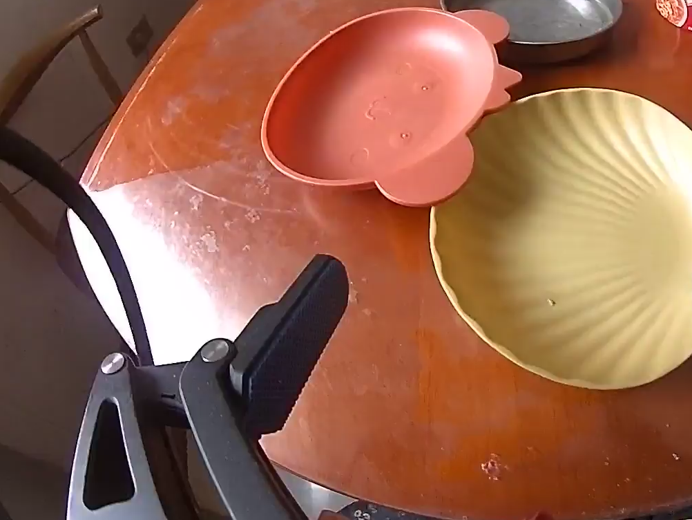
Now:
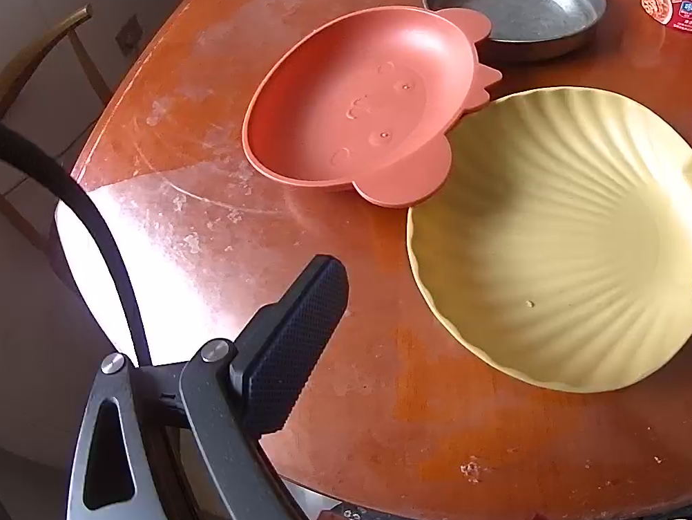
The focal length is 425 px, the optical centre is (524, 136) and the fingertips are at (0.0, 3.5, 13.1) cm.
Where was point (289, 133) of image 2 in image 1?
[308, 133]
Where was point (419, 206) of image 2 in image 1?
[441, 205]
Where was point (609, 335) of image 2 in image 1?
[629, 333]
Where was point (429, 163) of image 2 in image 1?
[450, 163]
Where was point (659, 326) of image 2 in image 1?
[678, 324]
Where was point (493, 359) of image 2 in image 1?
[516, 357]
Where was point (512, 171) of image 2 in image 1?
[533, 171]
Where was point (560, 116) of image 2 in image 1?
[579, 117]
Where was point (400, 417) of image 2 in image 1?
[421, 416]
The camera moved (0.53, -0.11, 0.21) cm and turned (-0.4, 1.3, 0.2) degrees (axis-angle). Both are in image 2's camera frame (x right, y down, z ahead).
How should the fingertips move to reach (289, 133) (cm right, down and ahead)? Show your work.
In image 1: (308, 133)
Lens distortion: too large to triangulate
Estimated depth ≈ 22.2 cm
Right of the camera ≈ -13.8 cm
Down from the camera ≈ -0.2 cm
Offset = (right, down, depth) - fingertips = (-13.8, -0.2, 22.2) - (0.0, 3.5, 13.1) = (-13.8, -3.7, 9.1) cm
If I closed now, would that point be between the fingertips? no
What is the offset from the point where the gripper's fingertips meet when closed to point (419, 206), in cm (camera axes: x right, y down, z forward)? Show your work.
In image 1: (441, 205)
Lens distortion: too large to triangulate
Estimated depth ≈ 17.6 cm
Right of the camera ≈ -4.5 cm
Down from the camera ≈ 3.0 cm
Offset = (right, down, depth) - fingertips = (-4.5, 3.0, 17.6) - (0.0, 3.5, 13.1) = (-4.5, -0.5, 4.5) cm
If I closed now, would that point be between the fingertips? no
